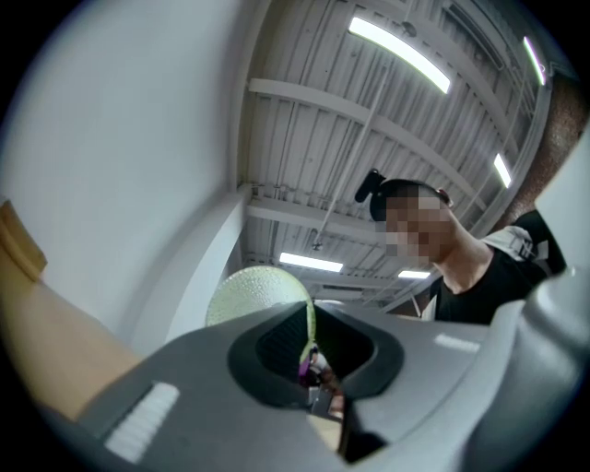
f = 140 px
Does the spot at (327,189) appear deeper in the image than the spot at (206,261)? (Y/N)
Y
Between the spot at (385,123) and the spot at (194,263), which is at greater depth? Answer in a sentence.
The spot at (385,123), it's more distant.
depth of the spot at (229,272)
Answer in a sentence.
That's 2.42 m.
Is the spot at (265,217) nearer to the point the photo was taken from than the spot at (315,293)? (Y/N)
Y
